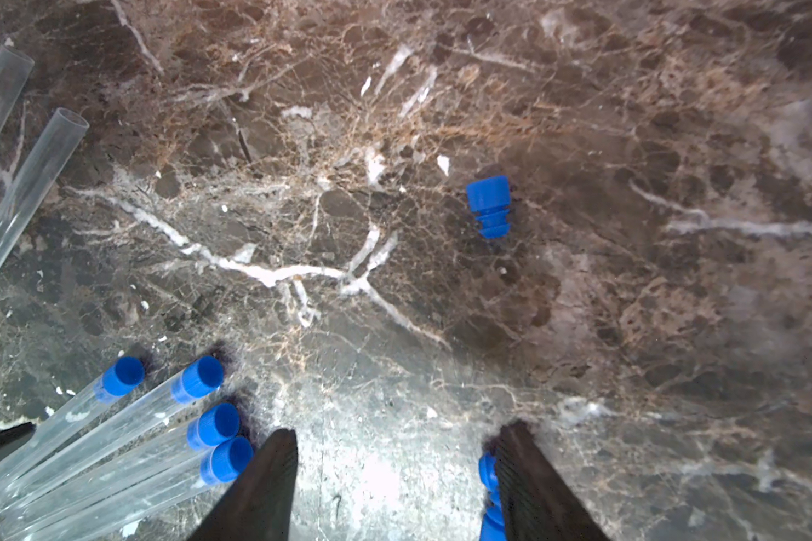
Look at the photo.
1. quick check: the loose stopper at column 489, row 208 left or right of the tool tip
right
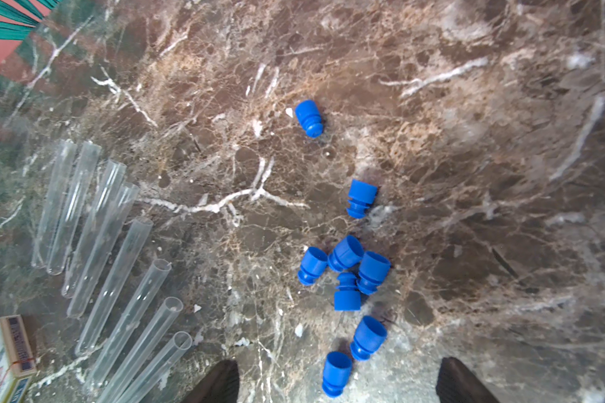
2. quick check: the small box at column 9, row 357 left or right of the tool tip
left
